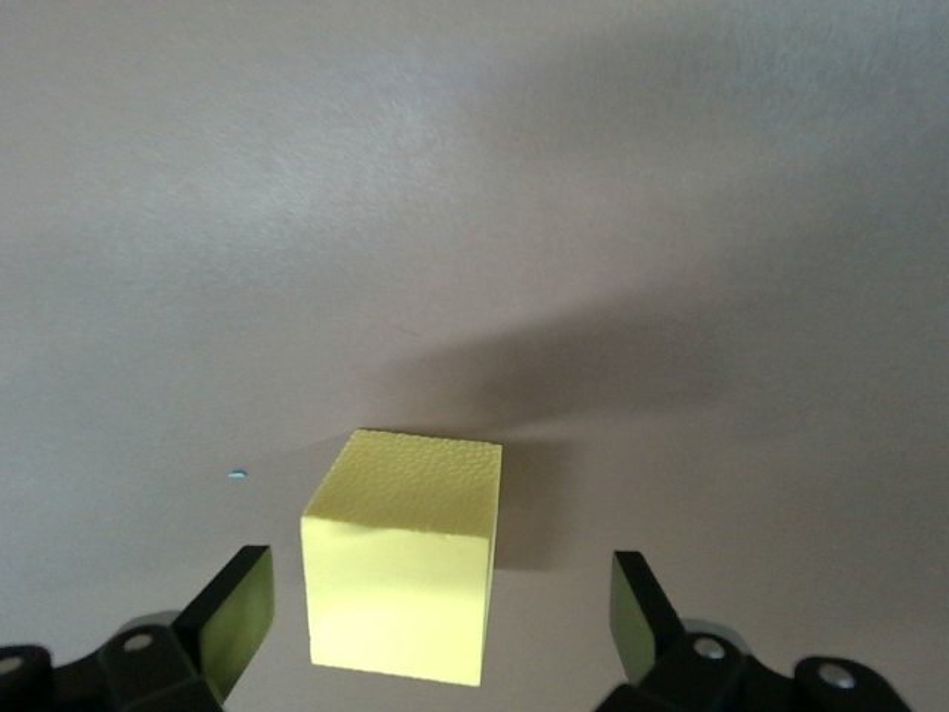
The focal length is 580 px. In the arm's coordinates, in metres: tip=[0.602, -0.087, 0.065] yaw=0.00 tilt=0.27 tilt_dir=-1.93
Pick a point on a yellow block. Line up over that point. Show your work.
Yellow block: at (402, 570)
Where the gripper would land: (449, 551)
Gap right in the image ~ -0.016 m
Gap up in the image ~ -0.008 m
Image right, in the arm's axes = (cos(yaw), sin(yaw)) = (cos(0.00), sin(0.00)) = (1.000, 0.000)
Image up, in the arm's axes = (-sin(yaw), cos(yaw)) = (0.000, 1.000)
Move = gap right * image right + gap up * image up = -0.016 * (1.000, 0.000) + (-0.008) * (0.000, 1.000) = (-0.016, -0.008) m
Goal = tip + move = (0.602, -0.087) + (-0.016, -0.008) = (0.586, -0.095) m
Length of the move = sqrt((-0.016)**2 + (-0.008)**2) = 0.018 m
Already lined up (within 0.02 m)? 0.018 < 0.02, so yes
